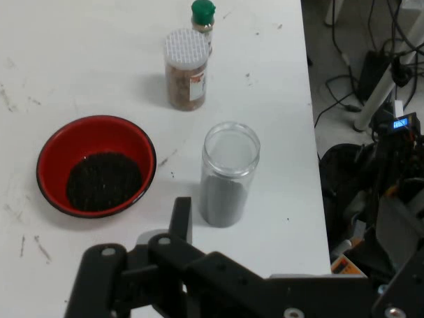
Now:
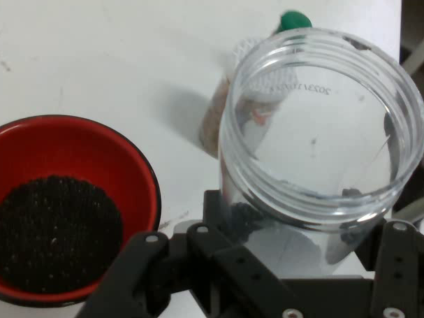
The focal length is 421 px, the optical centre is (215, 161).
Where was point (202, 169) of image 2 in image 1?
[177, 121]
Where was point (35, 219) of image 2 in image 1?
[89, 179]
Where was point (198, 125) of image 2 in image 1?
[166, 94]
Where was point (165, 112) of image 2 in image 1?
[143, 94]
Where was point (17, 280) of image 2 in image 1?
[93, 210]
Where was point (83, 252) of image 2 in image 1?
[122, 187]
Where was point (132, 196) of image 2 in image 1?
[138, 150]
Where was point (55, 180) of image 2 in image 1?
[92, 156]
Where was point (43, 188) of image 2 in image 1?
[87, 163]
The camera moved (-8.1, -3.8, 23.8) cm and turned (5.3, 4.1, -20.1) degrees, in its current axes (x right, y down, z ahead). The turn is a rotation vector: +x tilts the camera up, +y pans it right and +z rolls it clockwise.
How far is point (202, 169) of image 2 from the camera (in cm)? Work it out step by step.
Match in image 1: (177, 121)
Lens distortion: small
With the camera's turn undone = (177, 121) rotated by (-5.3, -4.1, 20.1) degrees = (157, 143)
Parallax in x = 157 - 202 = -45 px
Pixels from centre = 157 - 215 = -58 px
Depth = (focal length * move right - pixels from centre * move ahead) / parallax = (421 * (-8.1) - (-58) * 23.8) / (-45) = (-3410.1 - (-1380.4)) / (-45) = -2029.7 / (-45) = 45.1 cm
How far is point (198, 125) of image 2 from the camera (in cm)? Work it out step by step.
Match in image 1: (166, 94)
Lens distortion: small
With the camera's turn undone = (166, 94) rotated by (-5.3, -4.1, 20.1) degrees = (156, 114)
Parallax in x = 156 - 198 = -42 px
Pixels from centre = 156 - 215 = -59 px
Depth = (focal length * move right - pixels from centre * move ahead) / parallax = (421 * (-8.1) - (-59) * 23.8) / (-42) = (-3410.1 - (-1404.2)) / (-42) = -2005.9 / (-42) = 47.8 cm
